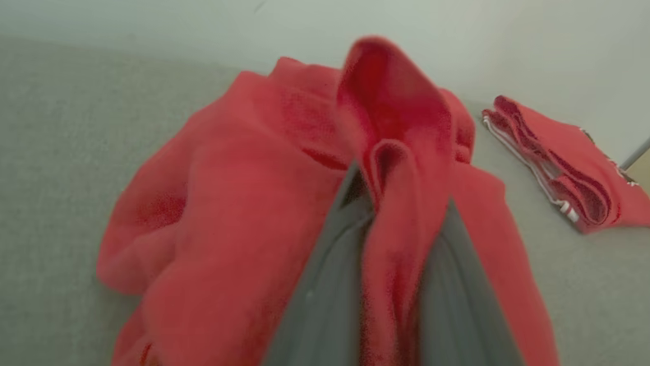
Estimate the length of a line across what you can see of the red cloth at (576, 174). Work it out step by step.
Real size: about 19.0 cm
Edges: (498, 96), (627, 225)
Size in the image = sqrt((627 - 498)^2 + (225 - 96)^2) = 182 px
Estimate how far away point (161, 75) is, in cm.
28.3
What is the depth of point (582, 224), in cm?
36.4
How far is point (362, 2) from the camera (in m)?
0.508
